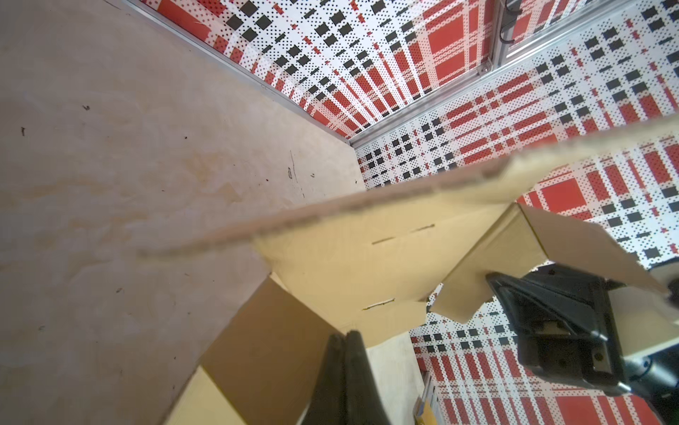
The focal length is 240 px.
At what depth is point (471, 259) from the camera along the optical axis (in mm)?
213

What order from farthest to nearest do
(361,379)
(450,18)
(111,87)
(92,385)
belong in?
(450,18) > (111,87) > (92,385) > (361,379)

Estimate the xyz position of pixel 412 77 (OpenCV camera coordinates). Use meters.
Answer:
(0.182, -0.327, 0.635)

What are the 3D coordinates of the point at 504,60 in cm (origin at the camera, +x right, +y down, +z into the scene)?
(41.6, -36.3, 62.2)

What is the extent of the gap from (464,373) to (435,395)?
0.109m

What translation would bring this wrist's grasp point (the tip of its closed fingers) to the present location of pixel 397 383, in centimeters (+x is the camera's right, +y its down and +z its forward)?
(12.2, 31.8, 45.1)

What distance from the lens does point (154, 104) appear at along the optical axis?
26.3 cm

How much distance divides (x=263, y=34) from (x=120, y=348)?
0.456 metres

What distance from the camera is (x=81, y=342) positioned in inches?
6.54

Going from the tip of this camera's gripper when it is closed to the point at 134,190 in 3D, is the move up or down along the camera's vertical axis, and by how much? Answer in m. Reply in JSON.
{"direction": "up", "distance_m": 0.067}

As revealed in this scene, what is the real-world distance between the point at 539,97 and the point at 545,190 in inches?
9.05

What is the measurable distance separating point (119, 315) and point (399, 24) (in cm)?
58.0

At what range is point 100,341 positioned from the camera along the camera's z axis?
0.569 ft

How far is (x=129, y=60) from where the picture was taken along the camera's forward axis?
0.255m

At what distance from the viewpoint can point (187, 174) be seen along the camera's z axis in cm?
27.0

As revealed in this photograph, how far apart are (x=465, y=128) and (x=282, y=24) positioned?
0.557 meters

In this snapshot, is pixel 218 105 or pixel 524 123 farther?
pixel 524 123

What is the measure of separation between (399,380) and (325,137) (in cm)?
57.6

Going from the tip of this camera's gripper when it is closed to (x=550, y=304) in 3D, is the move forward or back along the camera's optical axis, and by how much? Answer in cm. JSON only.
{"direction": "forward", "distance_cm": 10.4}

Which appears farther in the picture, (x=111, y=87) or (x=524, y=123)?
(x=524, y=123)

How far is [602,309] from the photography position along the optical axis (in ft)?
0.654

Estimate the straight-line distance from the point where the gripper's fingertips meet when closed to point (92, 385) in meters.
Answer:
0.197

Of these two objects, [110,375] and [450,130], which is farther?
[450,130]

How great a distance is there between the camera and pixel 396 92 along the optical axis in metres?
0.677

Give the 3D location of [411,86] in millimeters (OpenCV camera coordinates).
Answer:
(187, -323, 672)

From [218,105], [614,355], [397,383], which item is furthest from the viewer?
[397,383]

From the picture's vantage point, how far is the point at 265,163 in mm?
392
